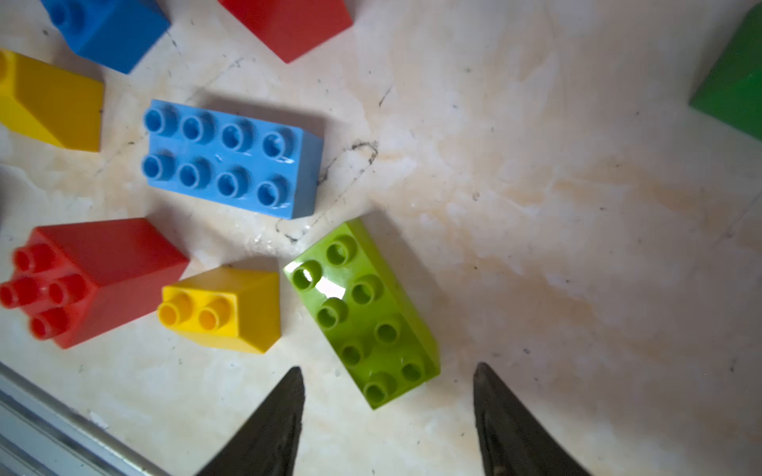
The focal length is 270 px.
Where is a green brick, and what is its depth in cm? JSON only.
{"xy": [358, 303], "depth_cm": 9.6}
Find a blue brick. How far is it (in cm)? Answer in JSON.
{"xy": [228, 159], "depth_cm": 10.0}
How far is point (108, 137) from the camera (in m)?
0.129
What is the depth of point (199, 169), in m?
0.098
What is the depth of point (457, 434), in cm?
12.1
